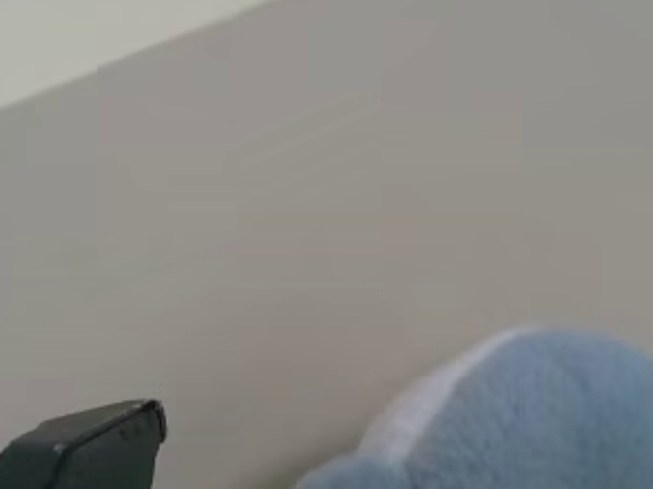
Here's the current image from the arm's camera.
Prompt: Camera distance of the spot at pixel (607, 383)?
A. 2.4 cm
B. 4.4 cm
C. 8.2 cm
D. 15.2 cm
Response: D

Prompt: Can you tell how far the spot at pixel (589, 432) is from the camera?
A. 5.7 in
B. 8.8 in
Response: A

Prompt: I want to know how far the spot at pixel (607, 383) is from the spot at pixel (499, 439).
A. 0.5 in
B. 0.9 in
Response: B

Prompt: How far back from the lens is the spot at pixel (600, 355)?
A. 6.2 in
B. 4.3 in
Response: A

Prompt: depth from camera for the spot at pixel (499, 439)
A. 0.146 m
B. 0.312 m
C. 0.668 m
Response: A

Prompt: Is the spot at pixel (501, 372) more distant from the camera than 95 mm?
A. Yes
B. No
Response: A

